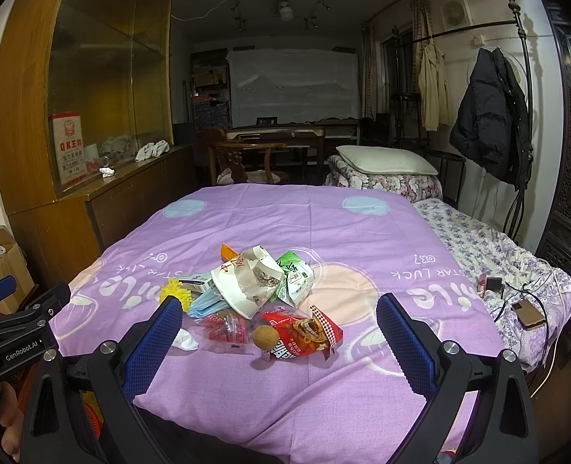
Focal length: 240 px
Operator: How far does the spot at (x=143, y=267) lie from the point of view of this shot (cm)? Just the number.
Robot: 45.8
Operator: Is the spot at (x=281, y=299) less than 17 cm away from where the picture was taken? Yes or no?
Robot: no
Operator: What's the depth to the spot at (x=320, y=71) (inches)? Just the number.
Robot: 114.8
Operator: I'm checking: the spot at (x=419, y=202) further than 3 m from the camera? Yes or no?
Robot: no
